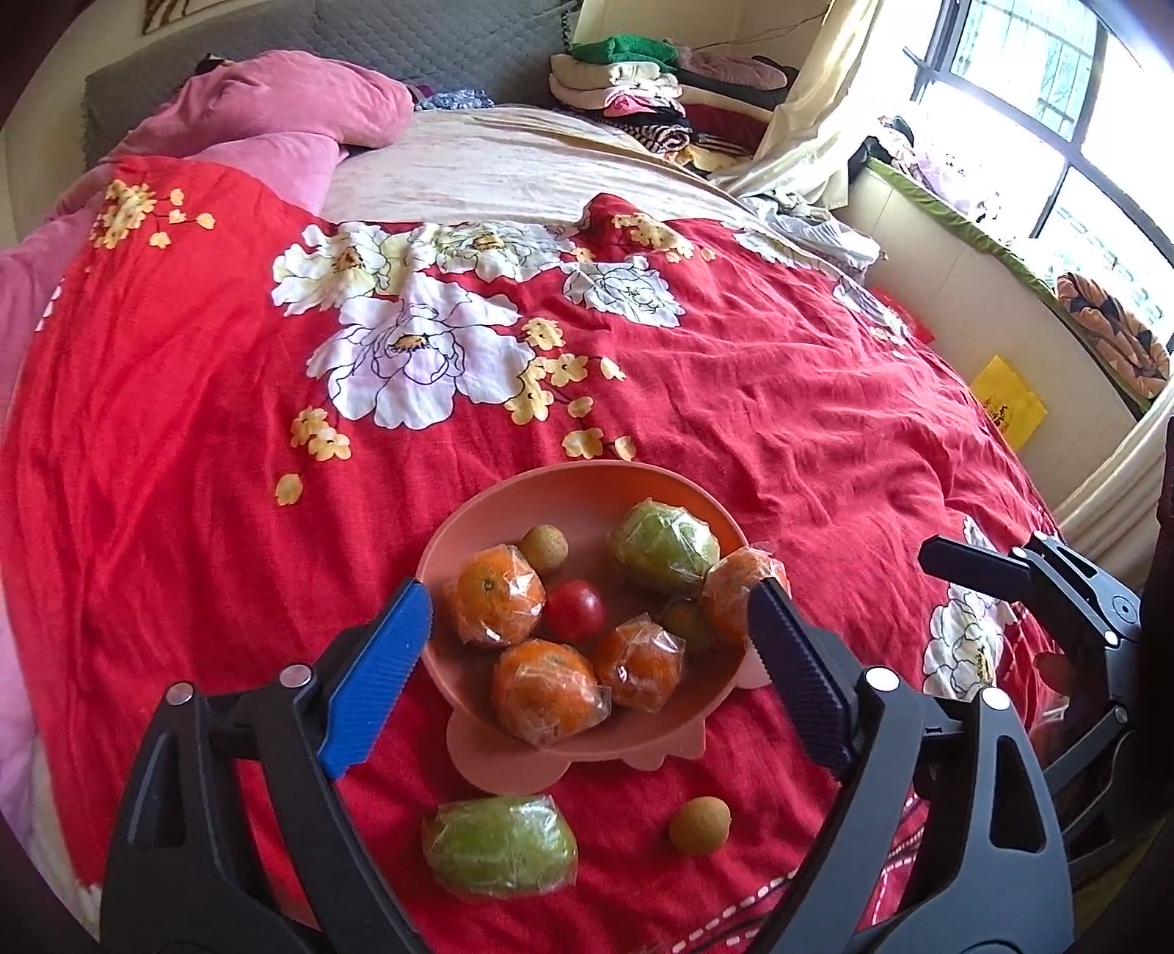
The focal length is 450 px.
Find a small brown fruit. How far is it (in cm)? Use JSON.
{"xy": [698, 829], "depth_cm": 13.0}
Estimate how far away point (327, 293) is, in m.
0.301
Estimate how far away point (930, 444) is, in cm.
30.5
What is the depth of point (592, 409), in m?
0.258
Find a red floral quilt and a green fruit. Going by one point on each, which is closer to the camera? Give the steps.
Red floral quilt: pixel (258, 402), depth ≈ 22.1 cm
Green fruit: pixel (662, 544), depth ≈ 18.9 cm
Depths: 18.9 < 22.1
Closer to the camera: green fruit
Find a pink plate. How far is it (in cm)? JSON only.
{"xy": [585, 498], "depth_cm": 22.1}
